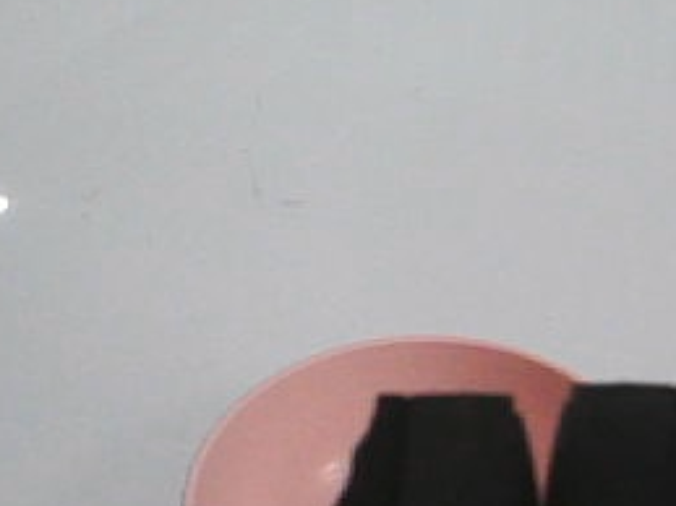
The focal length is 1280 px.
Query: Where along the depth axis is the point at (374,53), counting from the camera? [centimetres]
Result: about 74.6 centimetres
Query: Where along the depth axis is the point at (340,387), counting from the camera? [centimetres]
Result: about 42.0 centimetres
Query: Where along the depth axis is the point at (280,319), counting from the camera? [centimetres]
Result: about 53.5 centimetres
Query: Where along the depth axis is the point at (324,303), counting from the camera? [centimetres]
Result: about 54.3 centimetres
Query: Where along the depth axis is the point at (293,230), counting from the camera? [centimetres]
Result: about 59.0 centimetres
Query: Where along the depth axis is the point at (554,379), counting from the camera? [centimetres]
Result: about 41.5 centimetres
